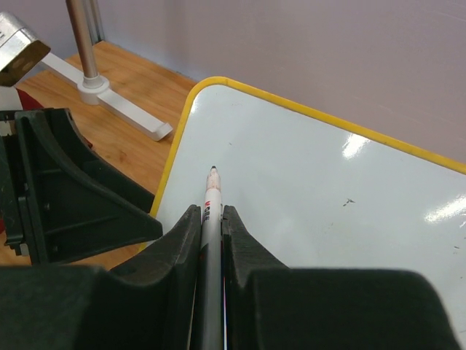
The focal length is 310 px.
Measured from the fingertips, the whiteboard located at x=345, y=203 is 11.2 cm away.
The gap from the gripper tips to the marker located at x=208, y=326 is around 6.4 cm.
